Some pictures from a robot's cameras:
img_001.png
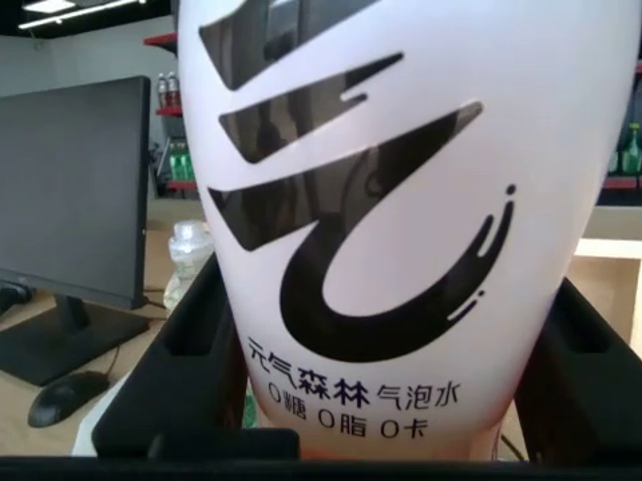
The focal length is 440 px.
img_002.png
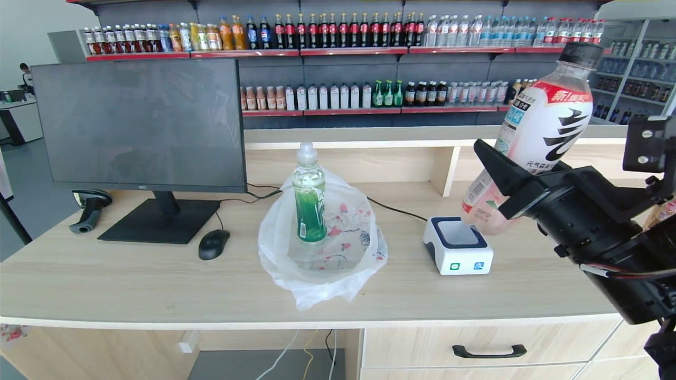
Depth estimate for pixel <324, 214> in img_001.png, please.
roughly 2.3 in
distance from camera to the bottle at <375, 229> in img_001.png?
roughly 2.3 in
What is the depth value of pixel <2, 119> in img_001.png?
roughly 25.5 in
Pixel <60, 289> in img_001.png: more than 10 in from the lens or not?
yes
